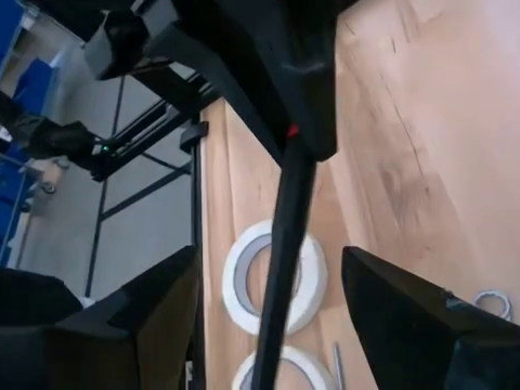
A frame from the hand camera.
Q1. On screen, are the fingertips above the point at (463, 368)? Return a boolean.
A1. True.

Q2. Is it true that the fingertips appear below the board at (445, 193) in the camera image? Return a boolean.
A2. True.

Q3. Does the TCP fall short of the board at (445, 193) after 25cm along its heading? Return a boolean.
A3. false

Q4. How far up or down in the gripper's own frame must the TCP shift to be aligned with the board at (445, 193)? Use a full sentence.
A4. Move 4.0cm down.

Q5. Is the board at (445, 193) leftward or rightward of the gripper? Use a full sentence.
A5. The board at (445, 193) lies to the gripper's right.

